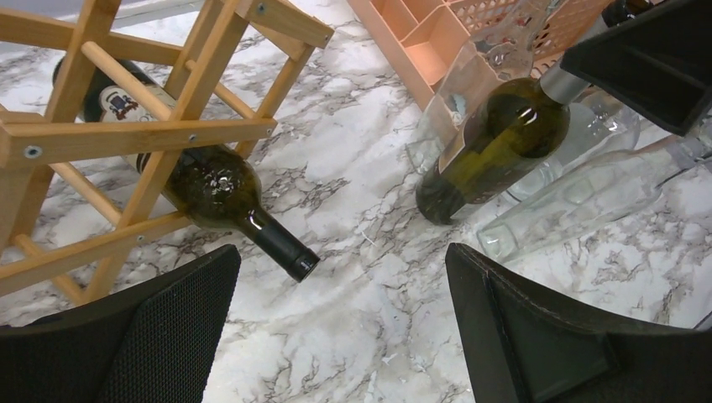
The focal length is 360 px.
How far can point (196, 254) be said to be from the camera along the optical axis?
388 millimetres

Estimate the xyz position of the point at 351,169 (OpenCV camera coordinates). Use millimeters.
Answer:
(-10, -47, 463)

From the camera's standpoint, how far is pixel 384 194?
0.458 m

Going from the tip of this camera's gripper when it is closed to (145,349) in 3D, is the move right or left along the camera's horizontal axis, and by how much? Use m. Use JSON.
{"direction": "left", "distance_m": 0.042}

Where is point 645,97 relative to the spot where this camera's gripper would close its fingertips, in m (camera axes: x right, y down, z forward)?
(0.165, -0.078, 0.049)

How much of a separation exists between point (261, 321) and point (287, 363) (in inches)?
1.97

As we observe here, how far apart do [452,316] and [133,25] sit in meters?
0.558

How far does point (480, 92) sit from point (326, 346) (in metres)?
0.294

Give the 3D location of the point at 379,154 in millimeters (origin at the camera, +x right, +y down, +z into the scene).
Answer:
(26, -68, 479)

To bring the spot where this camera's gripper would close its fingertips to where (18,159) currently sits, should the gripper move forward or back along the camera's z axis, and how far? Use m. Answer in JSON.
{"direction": "forward", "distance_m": 0.020}

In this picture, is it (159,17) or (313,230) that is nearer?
(313,230)

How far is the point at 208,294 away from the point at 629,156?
0.308 meters

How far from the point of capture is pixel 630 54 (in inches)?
7.71

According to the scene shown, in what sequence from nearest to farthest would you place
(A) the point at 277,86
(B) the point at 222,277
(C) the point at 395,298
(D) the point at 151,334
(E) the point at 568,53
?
(D) the point at 151,334 < (B) the point at 222,277 < (E) the point at 568,53 < (A) the point at 277,86 < (C) the point at 395,298

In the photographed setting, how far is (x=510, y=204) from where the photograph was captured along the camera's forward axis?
0.489 m

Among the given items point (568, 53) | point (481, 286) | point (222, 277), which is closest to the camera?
point (481, 286)

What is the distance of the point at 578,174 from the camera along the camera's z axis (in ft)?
1.021

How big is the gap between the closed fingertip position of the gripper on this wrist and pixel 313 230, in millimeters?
278

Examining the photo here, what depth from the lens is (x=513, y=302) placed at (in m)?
0.089

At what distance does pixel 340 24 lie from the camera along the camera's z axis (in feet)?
1.815

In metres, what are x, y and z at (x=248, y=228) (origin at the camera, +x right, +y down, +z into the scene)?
(-0.098, 0.020, 0.321)

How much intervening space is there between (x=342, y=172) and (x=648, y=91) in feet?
1.043

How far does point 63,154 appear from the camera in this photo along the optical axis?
0.184 metres

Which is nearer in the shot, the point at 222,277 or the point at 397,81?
the point at 222,277

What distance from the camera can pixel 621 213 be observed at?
0.298 m

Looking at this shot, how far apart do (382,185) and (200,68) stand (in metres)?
0.266

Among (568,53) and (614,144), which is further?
(614,144)
